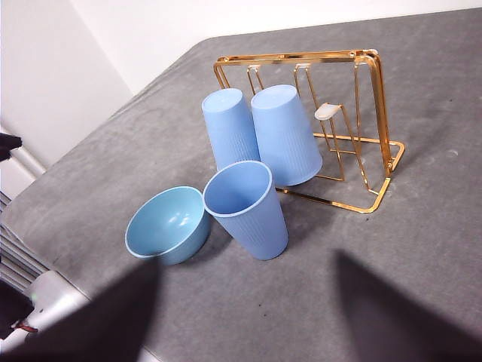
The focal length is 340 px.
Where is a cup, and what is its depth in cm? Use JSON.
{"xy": [239, 196], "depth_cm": 42.6}
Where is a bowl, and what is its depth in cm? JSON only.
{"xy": [169, 228], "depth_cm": 50.9}
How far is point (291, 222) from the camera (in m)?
0.451
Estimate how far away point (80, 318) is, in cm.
7.9
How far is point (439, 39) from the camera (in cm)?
61.4
